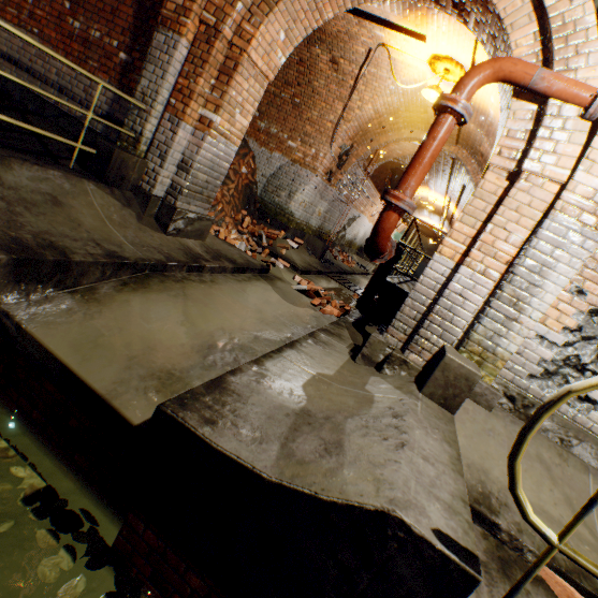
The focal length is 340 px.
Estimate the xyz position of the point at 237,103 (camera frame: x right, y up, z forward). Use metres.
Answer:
(-0.80, 2.59, 4.57)

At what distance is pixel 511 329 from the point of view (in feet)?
10.3

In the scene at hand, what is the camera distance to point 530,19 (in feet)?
10.2

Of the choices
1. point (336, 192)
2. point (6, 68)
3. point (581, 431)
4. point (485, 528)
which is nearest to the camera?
point (485, 528)

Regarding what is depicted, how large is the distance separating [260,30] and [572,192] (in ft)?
12.7

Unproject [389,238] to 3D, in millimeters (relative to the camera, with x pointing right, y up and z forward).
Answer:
(978, 648, 3645)

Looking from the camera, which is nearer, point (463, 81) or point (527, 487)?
point (527, 487)

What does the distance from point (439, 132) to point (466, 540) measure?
3277 mm

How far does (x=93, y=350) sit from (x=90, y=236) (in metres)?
1.39

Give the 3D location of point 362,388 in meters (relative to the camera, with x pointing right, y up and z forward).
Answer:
(0.58, -0.81, 3.11)

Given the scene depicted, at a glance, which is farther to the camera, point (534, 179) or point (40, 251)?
point (534, 179)

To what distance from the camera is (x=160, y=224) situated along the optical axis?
4697 mm

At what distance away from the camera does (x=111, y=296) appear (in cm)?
324

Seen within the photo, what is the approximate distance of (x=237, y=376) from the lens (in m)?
2.56

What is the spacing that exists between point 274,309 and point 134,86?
3595 mm

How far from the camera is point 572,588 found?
1972 millimetres

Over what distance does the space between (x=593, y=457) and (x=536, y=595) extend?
1830mm

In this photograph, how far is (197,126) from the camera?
4526 mm

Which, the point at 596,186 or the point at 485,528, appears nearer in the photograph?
the point at 485,528

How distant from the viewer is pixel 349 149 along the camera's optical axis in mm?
9658

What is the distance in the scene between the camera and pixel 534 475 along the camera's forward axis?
2.78 m

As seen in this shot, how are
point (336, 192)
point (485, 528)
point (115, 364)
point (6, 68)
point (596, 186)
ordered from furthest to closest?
point (336, 192)
point (6, 68)
point (596, 186)
point (115, 364)
point (485, 528)

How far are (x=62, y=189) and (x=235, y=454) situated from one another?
3.43 m
